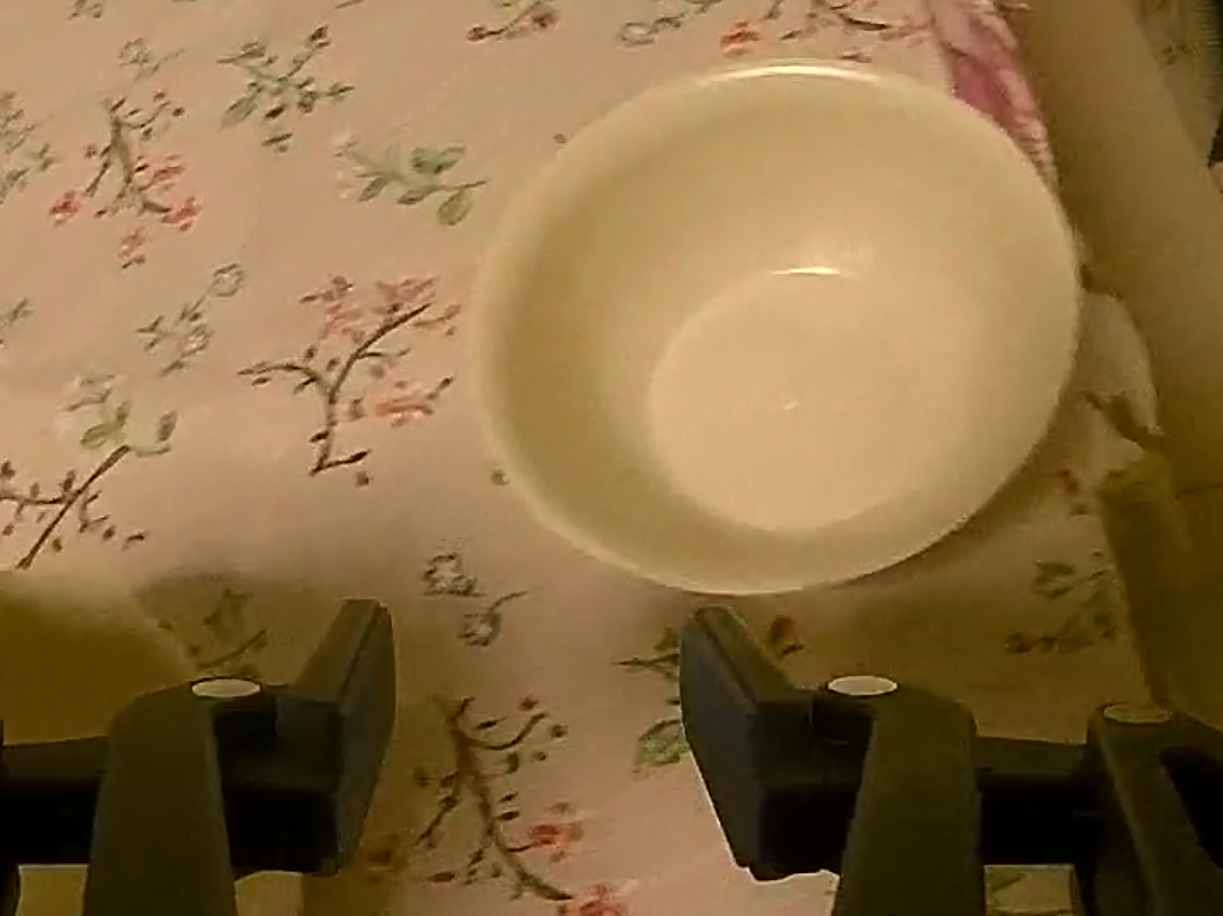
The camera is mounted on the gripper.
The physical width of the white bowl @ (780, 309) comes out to 11.3 centimeters.
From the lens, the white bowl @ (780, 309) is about 27.2 centimeters away.
